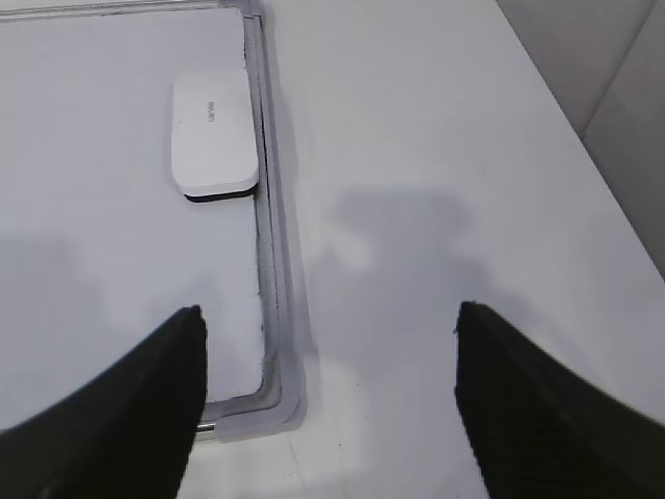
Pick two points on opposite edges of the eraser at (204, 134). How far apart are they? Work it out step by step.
True size ≈ 6.0 cm
Endpoints: (172, 138), (253, 129)
Size in pixels = √((253 - 172)² + (138 - 129)²) = 81 px
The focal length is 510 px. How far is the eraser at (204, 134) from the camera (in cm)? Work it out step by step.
Distance from the camera = focal length × true size / size in pixels = 510 × 6.0 / 81 = 37.8 cm
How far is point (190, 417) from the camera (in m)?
0.11
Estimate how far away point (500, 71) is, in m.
0.49
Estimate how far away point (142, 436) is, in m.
0.08
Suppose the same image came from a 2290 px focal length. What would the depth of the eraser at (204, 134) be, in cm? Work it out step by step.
Distance from the camera = focal length × true size / size in pixels = 2290 × 6.0 / 81 = 169.6 cm
